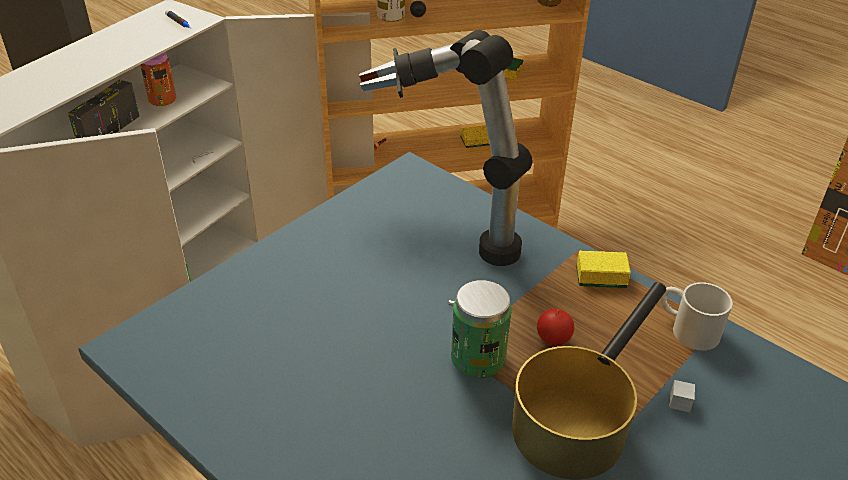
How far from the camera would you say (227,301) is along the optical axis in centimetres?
145.1

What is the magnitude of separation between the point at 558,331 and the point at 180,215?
1373 millimetres

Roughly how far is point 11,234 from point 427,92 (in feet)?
3.64

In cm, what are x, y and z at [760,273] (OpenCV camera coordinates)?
(110.6, 11.0, 275.6)

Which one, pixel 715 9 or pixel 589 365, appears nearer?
pixel 589 365

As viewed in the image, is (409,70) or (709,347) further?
(409,70)

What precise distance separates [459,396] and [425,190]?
1.762 feet

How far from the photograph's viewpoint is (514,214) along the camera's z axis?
148.1cm

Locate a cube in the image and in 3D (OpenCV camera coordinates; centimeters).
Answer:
[682, 396], at (38.9, 23.6, 126.2)

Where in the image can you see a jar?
(480, 328)

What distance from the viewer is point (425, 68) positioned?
1.50 metres

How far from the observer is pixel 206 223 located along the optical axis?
2.33 m

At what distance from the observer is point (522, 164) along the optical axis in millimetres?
1411

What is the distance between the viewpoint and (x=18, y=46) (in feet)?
10.09

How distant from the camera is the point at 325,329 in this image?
1.40 metres

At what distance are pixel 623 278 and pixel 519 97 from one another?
0.95m

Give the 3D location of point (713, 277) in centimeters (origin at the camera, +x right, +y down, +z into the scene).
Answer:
(94.5, 12.2, 273.8)

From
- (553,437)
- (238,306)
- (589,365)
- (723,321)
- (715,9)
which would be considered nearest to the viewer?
(553,437)

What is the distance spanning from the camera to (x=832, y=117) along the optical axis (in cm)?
351.7
